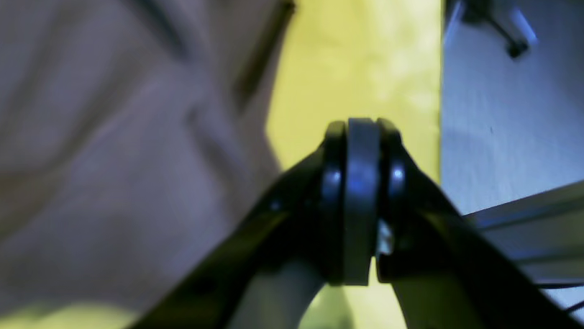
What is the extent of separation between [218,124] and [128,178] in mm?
54

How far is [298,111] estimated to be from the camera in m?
0.254

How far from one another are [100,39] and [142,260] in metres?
0.127

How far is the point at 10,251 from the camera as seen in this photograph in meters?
0.204

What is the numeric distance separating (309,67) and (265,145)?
67 millimetres

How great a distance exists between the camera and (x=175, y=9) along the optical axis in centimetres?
24.8

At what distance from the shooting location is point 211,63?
24.4 centimetres

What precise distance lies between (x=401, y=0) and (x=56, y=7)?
0.762ft

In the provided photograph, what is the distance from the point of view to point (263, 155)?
9.38 inches

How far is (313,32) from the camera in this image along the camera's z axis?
0.913 ft

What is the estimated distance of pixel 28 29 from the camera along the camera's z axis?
0.236m

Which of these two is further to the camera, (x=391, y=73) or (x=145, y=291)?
(x=391, y=73)

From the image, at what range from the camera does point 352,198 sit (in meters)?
0.096

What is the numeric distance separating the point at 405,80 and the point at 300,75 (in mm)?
79

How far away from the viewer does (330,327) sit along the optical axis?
20.7 centimetres

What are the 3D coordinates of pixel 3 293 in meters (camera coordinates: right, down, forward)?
(-0.130, 0.059, 0.199)

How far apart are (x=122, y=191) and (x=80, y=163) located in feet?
0.085

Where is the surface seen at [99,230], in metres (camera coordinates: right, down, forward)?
(-0.093, 0.032, 0.209)

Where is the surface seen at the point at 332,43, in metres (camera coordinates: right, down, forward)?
(0.030, -0.086, 0.278)
